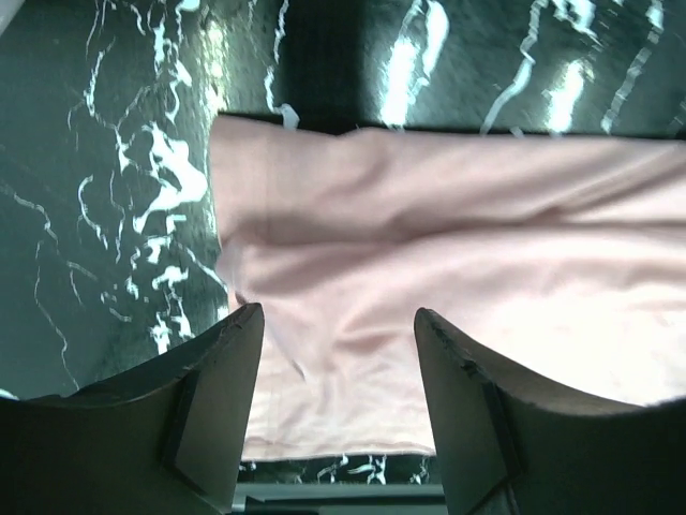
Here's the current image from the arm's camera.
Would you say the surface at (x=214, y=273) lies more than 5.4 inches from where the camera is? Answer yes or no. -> yes
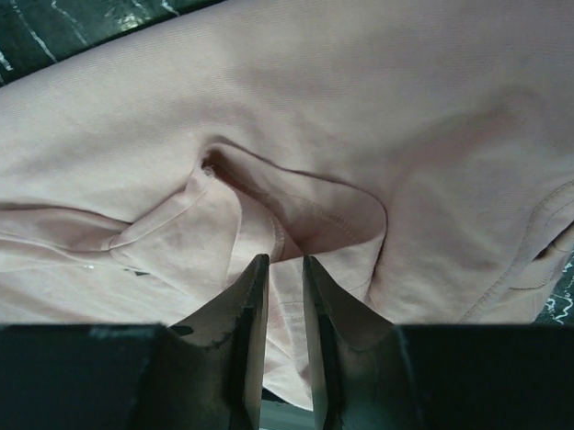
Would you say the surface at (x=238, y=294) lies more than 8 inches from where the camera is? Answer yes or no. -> no
